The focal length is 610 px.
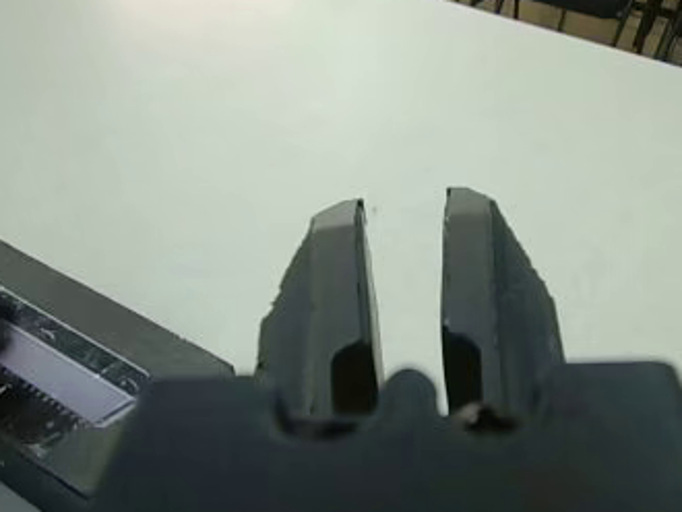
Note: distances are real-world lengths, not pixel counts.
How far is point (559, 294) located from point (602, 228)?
0.229ft

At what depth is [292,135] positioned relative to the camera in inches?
15.13

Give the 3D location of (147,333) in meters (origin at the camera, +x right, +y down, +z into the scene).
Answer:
(-0.064, 0.026, 0.218)

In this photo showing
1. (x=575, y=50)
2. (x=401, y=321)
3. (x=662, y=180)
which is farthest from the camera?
(x=575, y=50)

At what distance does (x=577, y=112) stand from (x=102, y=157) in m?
0.325

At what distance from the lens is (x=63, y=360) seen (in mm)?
208

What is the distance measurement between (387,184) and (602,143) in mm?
168

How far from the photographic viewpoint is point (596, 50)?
0.562 m

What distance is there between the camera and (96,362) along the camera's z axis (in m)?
0.208

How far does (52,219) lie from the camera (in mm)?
302

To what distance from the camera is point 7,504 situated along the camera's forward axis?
192 mm

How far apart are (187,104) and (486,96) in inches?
8.45

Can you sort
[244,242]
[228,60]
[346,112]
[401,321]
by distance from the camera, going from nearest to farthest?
[401,321]
[244,242]
[346,112]
[228,60]

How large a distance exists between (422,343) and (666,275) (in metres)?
0.138

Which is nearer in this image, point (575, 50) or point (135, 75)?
point (135, 75)

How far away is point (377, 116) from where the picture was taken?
0.412 m

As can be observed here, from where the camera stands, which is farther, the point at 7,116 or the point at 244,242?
the point at 7,116

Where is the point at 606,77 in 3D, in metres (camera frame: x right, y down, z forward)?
(0.232, -0.157, 0.508)

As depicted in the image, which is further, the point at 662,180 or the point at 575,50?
the point at 575,50

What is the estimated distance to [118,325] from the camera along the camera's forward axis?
0.726 ft

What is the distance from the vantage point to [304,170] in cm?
35.1

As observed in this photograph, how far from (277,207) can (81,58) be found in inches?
9.15

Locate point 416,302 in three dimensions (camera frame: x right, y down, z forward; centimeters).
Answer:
(3.3, 2.0, 26.7)
